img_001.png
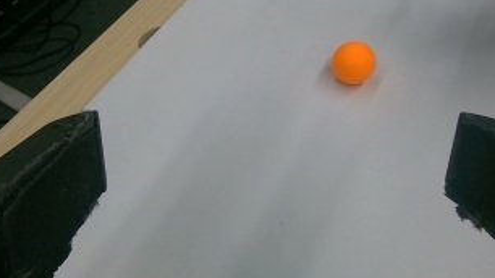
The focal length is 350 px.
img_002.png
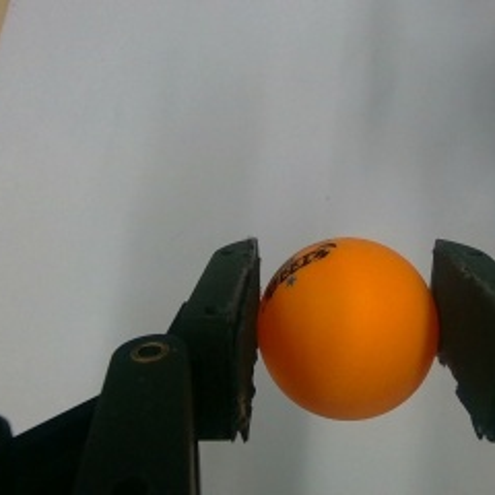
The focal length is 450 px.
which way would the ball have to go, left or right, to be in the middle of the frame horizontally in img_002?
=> left
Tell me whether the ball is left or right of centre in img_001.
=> right
